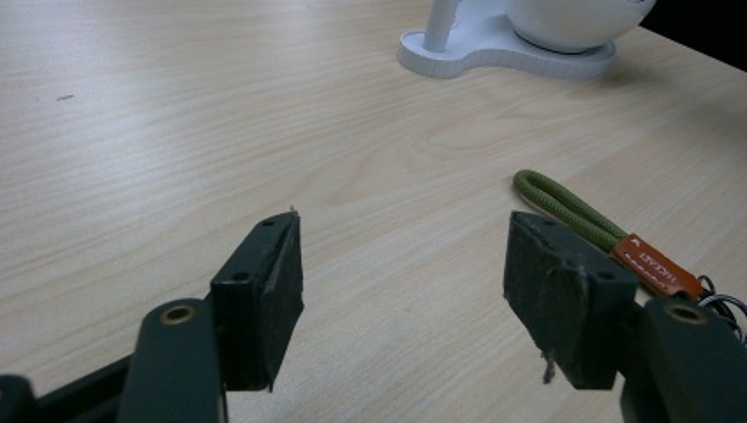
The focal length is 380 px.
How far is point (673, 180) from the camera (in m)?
0.26
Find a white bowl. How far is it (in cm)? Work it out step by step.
Location: (566, 25)
Opposite edges: (513, 26), (636, 26)
Size in pixels = 636 - 513 = 123 px
Physical size: about 10.0 cm
Depth = focal length * physical size / size in pixels = 380 * 10.0 / 123 = 30.9 cm
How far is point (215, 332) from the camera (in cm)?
6.3
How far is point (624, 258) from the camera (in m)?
0.19
